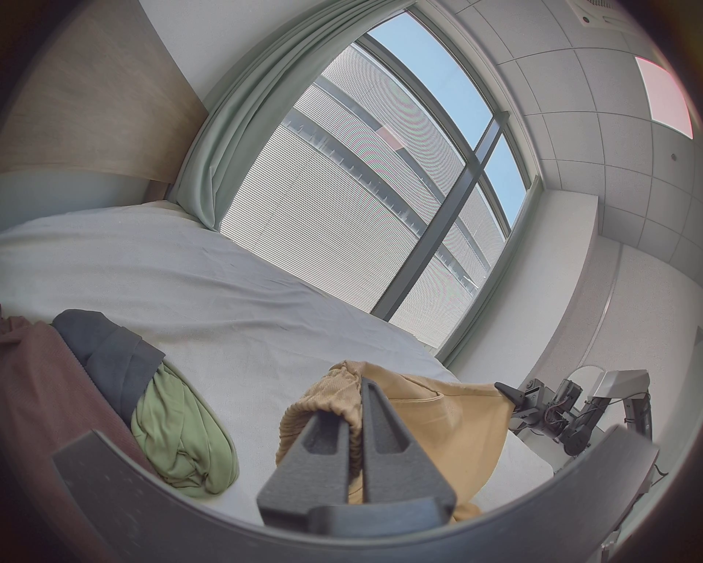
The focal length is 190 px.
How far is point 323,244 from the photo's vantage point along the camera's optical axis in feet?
3.94

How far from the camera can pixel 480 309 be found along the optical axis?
177.9cm

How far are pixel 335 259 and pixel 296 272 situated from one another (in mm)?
279

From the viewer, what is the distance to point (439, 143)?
1272 mm

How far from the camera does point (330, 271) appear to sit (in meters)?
1.29

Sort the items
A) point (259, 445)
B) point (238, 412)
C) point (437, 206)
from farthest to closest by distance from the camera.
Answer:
point (437, 206) → point (238, 412) → point (259, 445)

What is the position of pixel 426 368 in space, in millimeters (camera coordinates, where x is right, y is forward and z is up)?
(415, 944, -474)

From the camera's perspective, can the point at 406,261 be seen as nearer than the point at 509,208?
Yes

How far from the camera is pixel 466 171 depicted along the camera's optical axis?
56.15 inches

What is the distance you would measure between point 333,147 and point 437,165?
0.91m

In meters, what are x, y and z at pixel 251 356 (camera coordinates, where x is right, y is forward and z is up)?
(-0.189, 0.323, -0.142)

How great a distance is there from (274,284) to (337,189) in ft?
2.37

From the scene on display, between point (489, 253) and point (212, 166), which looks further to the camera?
point (489, 253)

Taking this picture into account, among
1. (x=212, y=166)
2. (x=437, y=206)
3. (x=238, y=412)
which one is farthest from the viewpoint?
(x=437, y=206)

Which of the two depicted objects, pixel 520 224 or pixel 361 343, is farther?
pixel 520 224

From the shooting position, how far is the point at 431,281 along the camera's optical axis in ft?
5.19

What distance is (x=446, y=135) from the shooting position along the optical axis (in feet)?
4.16

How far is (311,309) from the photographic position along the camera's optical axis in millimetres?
745

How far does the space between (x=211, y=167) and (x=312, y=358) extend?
90.6 centimetres

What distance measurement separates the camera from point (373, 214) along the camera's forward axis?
1.27 metres

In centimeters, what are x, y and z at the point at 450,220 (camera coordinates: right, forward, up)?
(81.2, 139.6, 49.7)

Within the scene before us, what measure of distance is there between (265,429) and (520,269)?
2.53m

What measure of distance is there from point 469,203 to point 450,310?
1072mm
